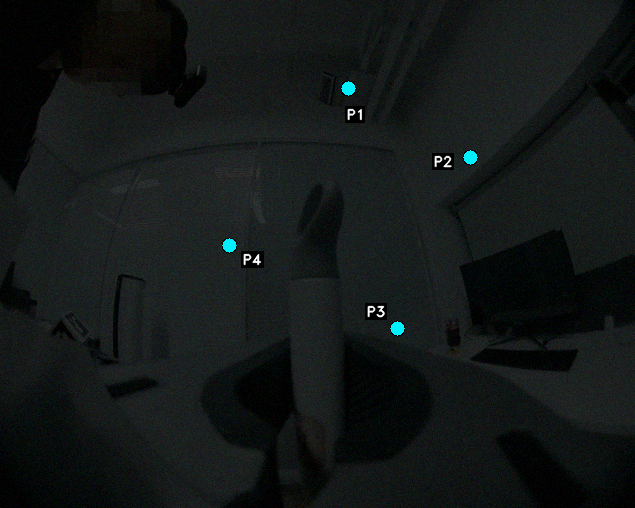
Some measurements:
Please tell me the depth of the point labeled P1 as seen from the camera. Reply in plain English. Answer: The image puts the point labeled P1 at a depth of 49.7 in.
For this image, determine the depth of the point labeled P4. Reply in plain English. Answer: Along the camera's viewing axis, the point labeled P4 is 38.2 in out.
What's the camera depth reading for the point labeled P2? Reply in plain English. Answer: The distance between the lens and the point labeled P2 is 31.1 in.
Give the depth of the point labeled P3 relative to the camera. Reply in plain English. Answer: The range from the camera to the point labeled P3 is 35.8 in.
